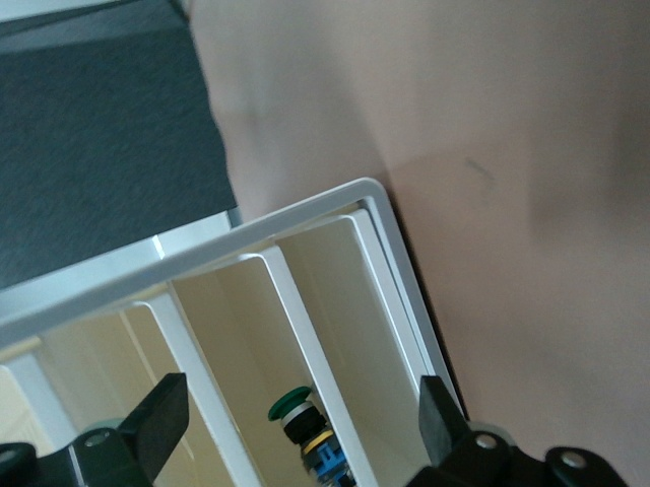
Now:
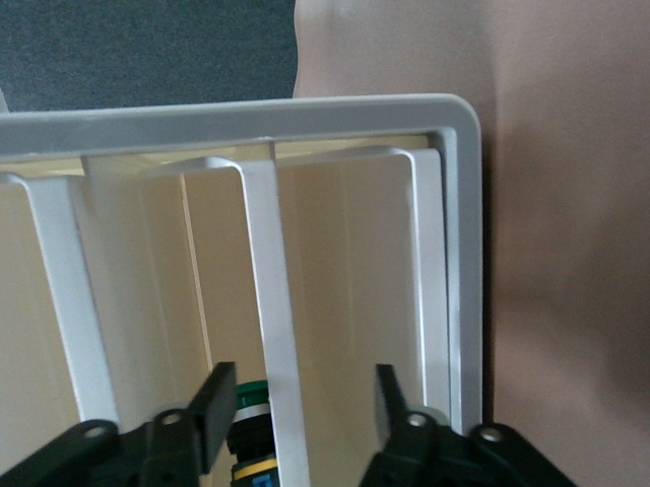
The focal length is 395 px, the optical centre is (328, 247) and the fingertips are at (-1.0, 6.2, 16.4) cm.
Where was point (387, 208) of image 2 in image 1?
[345, 249]
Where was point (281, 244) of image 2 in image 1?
[296, 291]
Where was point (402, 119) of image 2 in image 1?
[341, 200]
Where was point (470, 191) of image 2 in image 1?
[391, 226]
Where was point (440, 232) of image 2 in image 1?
[381, 254]
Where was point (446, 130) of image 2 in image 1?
[367, 197]
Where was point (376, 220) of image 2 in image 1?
[339, 258]
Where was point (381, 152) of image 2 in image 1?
[332, 219]
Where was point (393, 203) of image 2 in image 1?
[347, 246]
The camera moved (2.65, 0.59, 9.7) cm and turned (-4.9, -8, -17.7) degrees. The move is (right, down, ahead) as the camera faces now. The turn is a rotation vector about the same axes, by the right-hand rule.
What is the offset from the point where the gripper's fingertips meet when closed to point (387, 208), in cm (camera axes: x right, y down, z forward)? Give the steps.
Same point in image 1: (345, 249)
Lens distortion: small
With the camera's turn undone = (345, 249) rotated by (4.9, 8, 17.7) degrees = (404, 229)
Parallax in y = 229 − 208 = 21 px
Pixels from centre = 229 − 247 = -18 px
Depth = (focal length × move down − pixels from centre × move ahead) / parallax = (395 × 0.59 − (-18) × 9.7) / 21 = (233.05 − (-174.6)) / 21 = 407.65 / 21 = 19.4 cm
Right of the camera = (x − centre x) × depth / focal length = (387 − 328) × 19.4 / 395 = 2.9 cm
Down from the camera = (y − centre y) × depth / focal length = (208 − 247) × 19.4 / 395 = -1.9 cm
From the fingertips = (right, down, depth) − fingertips = (2.9, -1.9, 19.4) − (-1.0, 6.2, 16.4) = (3.9, -8.1, 3.0) cm
Between the fingers? no
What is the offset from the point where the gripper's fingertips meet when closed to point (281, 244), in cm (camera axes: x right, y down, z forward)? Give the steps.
Same point in image 1: (296, 291)
Lens distortion: small
With the camera's turn undone = (296, 291) rotated by (4.9, 8, 17.7) degrees = (344, 254)
Parallax in x = 344 − 281 = 63 px
Pixels from centre = 344 − 328 = 16 px
Depth = (focal length × move right − pixels from centre × move ahead) / parallax = (395 × 2.65 − 16 × 9.7) / 63 = (1046.75 − 155.2) / 63 = 891.55 / 63 = 14.2 cm
Right of the camera = (x − centre x) × depth / focal length = (281 − 328) × 14.2 / 395 = -1.7 cm
Down from the camera = (y − centre y) × depth / focal length = (244 − 247) × 14.2 / 395 = -0.1 cm
From the fingertips = (right, down, depth) − fingertips = (-1.7, -0.1, 14.2) − (-1.0, 6.2, 16.4) = (-0.7, -6.3, -2.2) cm
Between the fingers? no
